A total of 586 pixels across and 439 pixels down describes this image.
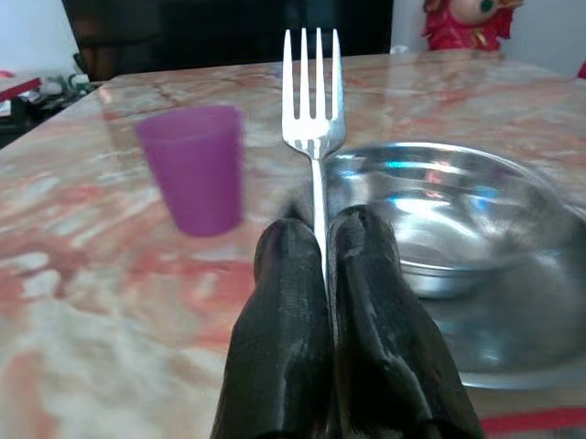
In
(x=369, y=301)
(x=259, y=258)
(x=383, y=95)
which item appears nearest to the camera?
(x=369, y=301)

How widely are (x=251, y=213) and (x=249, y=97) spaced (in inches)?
15.10

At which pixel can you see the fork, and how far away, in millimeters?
(314, 134), 137 millimeters

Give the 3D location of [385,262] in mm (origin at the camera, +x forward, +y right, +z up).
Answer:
(73, 17, -9)

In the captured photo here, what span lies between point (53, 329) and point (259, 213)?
158 mm

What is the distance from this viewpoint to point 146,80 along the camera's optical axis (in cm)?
81.8

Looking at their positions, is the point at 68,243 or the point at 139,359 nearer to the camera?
the point at 139,359

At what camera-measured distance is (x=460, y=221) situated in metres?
0.239

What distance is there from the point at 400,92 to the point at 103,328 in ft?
1.791

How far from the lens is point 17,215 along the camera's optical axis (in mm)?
331

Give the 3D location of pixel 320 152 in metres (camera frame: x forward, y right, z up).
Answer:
(0.133, 0.008, 0.024)

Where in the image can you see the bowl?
[449,220]

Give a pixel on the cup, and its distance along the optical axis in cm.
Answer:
[193, 166], 22.9 cm

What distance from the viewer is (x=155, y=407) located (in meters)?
0.169

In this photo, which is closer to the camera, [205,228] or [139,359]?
[139,359]

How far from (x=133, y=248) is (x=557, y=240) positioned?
0.274 metres

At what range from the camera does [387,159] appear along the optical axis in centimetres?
24.6

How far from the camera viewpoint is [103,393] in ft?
0.579

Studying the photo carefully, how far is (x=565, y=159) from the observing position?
0.363m

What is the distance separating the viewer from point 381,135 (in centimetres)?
44.1
